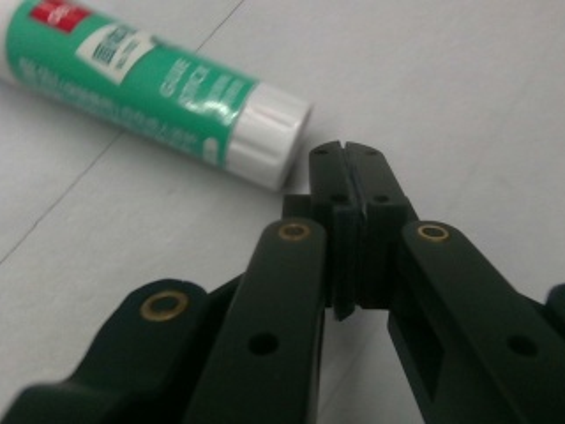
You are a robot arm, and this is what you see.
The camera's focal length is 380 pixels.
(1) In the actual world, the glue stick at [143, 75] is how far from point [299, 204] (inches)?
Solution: 1.9 inches.
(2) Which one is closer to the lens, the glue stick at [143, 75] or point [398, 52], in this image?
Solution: The glue stick at [143, 75].
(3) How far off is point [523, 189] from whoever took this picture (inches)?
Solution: 4.6 inches.
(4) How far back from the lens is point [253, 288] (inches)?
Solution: 2.4 inches.
